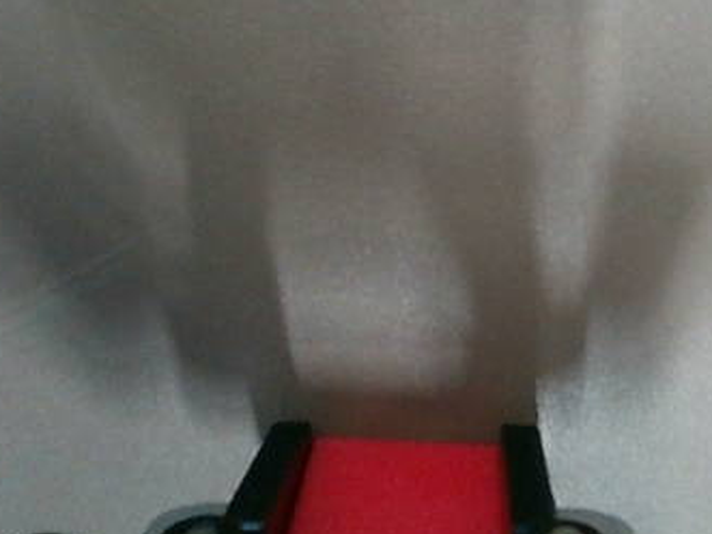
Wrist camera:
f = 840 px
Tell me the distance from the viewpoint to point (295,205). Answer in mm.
147 mm
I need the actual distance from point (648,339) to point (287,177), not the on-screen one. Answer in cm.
7.2 cm
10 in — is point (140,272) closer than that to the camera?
yes
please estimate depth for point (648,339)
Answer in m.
0.150 m
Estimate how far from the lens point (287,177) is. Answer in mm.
145 mm
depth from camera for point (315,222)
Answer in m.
0.148 m
